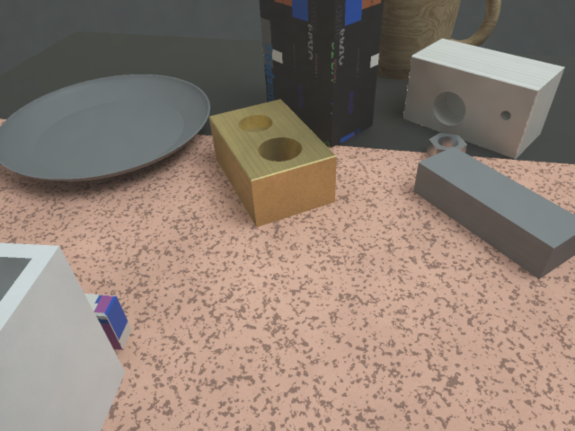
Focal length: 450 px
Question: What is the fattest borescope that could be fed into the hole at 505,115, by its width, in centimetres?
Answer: 0.6

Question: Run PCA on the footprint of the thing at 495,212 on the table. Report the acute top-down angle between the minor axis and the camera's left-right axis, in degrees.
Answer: 30

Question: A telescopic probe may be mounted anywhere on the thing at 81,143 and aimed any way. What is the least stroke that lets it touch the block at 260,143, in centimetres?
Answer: 1.2

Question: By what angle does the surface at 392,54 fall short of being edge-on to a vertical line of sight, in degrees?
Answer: 8

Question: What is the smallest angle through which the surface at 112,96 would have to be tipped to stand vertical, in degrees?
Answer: 67

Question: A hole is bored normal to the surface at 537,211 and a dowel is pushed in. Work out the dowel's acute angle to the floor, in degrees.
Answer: 90

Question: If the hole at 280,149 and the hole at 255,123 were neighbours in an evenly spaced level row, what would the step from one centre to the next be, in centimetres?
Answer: 3.2

